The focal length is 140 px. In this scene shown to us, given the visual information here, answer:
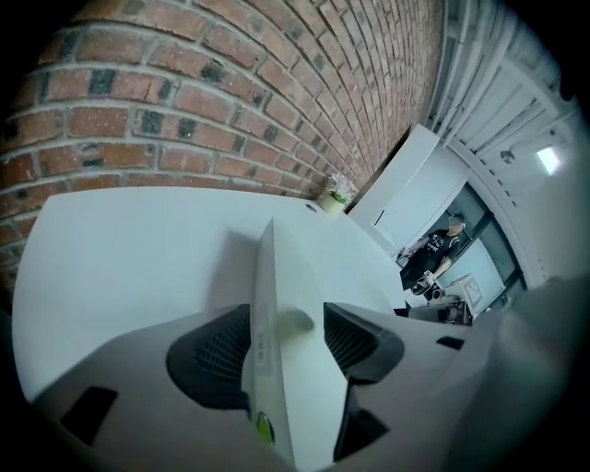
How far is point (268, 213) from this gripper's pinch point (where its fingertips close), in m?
0.284

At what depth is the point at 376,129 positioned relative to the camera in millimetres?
627

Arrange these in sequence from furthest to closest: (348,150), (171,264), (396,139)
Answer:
(396,139) → (348,150) → (171,264)

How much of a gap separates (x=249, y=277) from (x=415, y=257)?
204.4 cm

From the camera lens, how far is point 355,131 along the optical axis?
0.523m

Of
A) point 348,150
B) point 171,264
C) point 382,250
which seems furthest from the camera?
point 382,250

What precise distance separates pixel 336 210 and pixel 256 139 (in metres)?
0.505

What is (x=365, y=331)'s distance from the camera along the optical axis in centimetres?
6.4

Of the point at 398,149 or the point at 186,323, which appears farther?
the point at 398,149

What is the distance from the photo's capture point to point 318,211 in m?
0.607

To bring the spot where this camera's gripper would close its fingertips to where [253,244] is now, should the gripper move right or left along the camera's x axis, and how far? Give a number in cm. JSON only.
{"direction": "left", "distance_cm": 7.9}

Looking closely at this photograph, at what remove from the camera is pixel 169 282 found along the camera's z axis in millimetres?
122

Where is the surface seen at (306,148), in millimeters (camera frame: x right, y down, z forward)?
(48, -305, 435)

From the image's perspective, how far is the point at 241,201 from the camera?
1.076 feet

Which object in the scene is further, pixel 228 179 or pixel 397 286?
pixel 397 286

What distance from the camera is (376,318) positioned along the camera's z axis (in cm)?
7.1

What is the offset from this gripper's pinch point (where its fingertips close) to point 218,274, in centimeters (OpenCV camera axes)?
(-10.7, -0.3, 5.8)

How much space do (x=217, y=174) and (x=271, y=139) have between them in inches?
6.65

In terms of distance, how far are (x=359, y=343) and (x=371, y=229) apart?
4.957 ft

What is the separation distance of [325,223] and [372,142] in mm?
700

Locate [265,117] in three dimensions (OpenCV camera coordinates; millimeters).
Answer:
(-63, -281, 266)

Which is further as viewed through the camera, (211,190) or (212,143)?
(211,190)

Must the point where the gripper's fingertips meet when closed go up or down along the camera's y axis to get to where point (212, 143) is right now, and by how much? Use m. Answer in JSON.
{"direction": "up", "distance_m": 0.249}

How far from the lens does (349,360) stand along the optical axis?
0.073 m

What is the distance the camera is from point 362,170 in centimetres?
97.1

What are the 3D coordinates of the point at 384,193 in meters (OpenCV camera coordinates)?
(0.922, -0.433, 1.208)

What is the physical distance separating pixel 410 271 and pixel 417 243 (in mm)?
433
